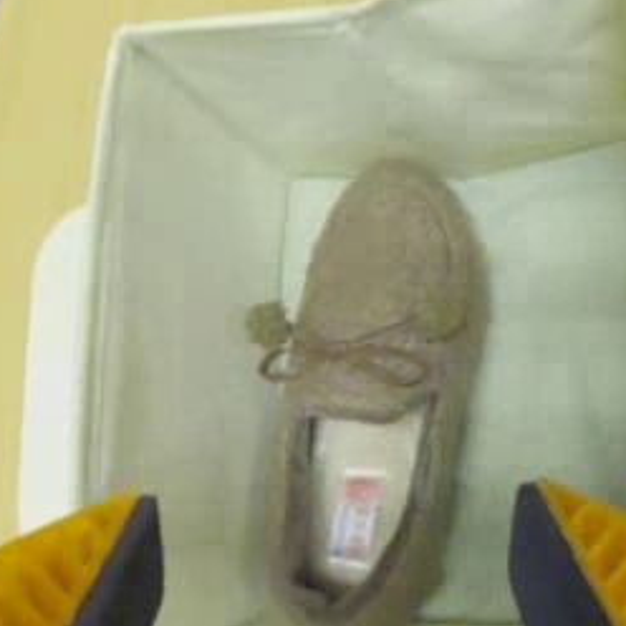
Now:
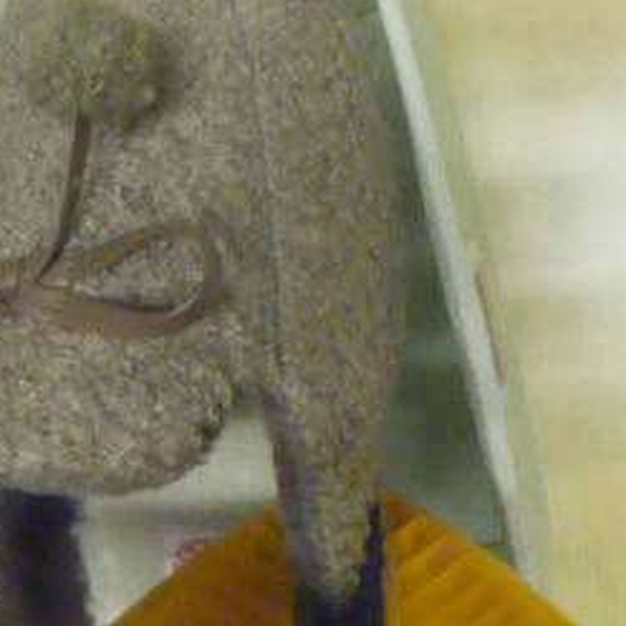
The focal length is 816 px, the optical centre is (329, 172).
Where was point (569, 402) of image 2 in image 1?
out of view
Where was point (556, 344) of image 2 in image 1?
out of view
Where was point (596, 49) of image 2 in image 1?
out of view
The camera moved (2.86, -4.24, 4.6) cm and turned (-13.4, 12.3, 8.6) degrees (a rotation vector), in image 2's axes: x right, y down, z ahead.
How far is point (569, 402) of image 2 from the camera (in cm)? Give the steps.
Match in image 1: out of view, so can't triangulate
Estimated depth ≈ 30.9 cm
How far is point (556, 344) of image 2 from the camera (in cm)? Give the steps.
Match in image 1: out of view, so can't triangulate
Estimated depth ≈ 31.3 cm
